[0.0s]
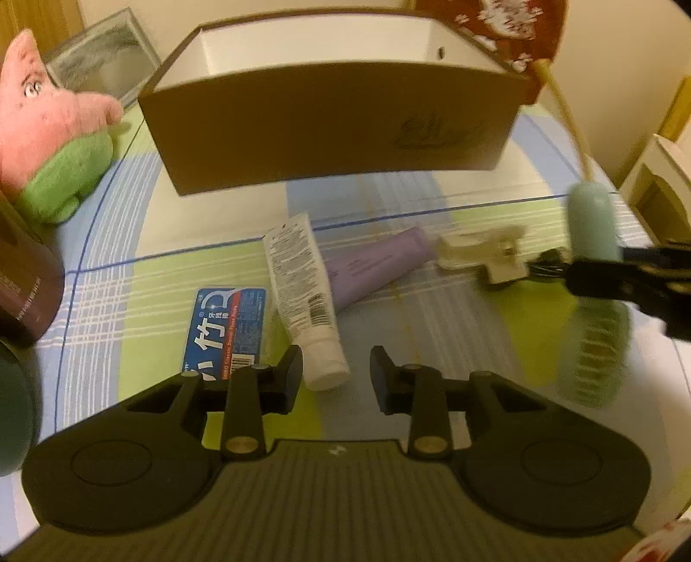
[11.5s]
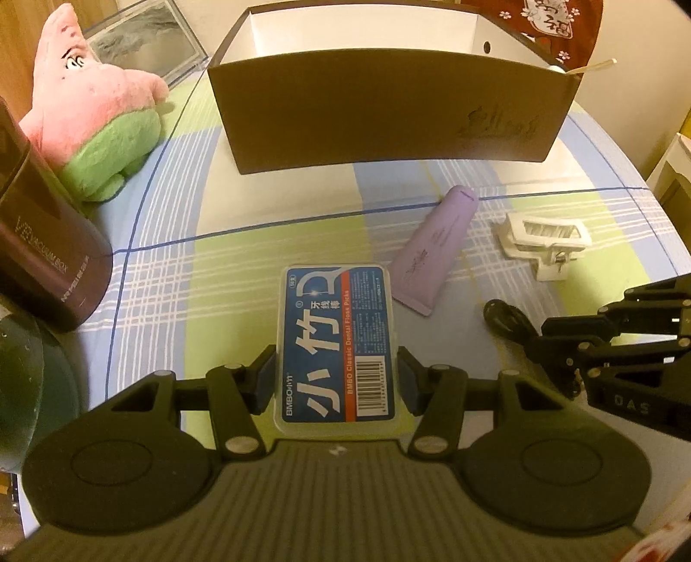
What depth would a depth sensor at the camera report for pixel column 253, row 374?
Approximately 0.106 m.
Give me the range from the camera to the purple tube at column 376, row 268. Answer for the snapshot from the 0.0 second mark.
Approximately 0.228 m.
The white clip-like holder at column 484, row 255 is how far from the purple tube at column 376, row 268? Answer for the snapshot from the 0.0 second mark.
Approximately 0.081 m.
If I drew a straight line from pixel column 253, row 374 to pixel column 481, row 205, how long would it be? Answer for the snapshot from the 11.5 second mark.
Approximately 0.252 m.
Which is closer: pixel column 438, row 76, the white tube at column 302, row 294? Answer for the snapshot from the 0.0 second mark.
The white tube at column 302, row 294.
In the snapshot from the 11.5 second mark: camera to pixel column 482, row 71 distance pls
Approximately 0.209 m.
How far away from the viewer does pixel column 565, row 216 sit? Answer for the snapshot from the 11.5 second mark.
Approximately 0.265 m.
